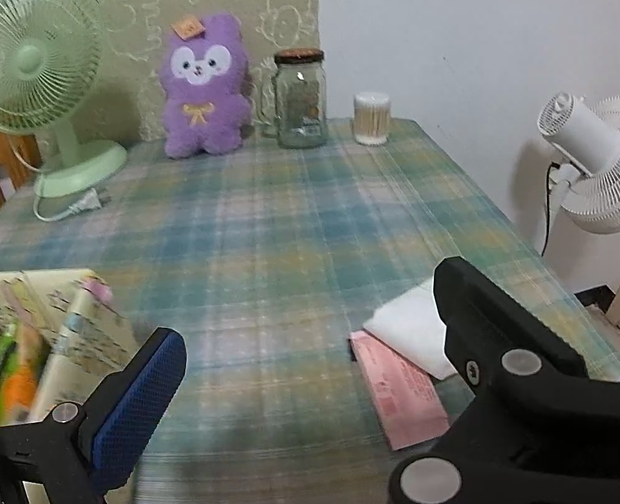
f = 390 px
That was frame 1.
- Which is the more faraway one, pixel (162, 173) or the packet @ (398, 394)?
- pixel (162, 173)
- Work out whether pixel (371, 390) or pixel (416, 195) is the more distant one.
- pixel (416, 195)
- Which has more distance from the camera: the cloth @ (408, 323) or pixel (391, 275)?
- pixel (391, 275)
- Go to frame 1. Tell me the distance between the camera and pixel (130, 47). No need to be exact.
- roughly 525 millimeters
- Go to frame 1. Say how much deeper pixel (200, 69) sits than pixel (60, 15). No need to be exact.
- roughly 164 millimeters
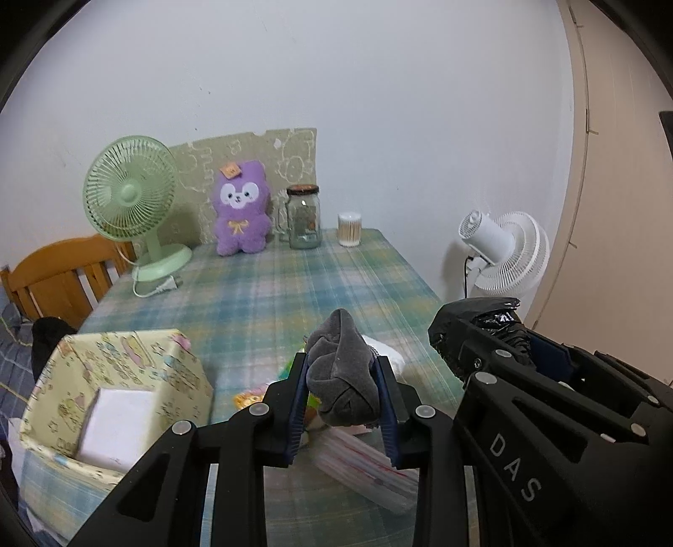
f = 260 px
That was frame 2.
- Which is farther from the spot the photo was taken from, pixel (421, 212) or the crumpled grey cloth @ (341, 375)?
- pixel (421, 212)
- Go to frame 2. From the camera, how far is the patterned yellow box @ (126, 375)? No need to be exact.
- roughly 212 millimeters
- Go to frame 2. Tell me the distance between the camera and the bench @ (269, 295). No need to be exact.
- roughly 430 millimeters
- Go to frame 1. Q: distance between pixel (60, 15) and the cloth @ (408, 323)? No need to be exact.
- roughly 505 millimeters
